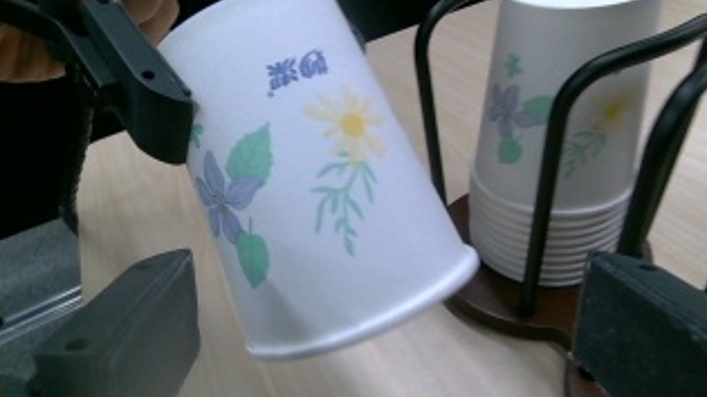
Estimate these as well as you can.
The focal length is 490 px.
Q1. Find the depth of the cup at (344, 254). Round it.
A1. Its depth is about 4 in.

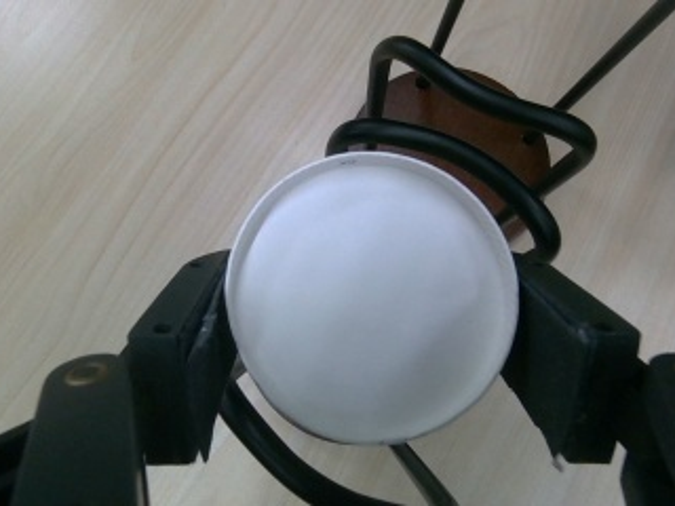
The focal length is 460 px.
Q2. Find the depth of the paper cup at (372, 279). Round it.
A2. Its depth is about 3 in.

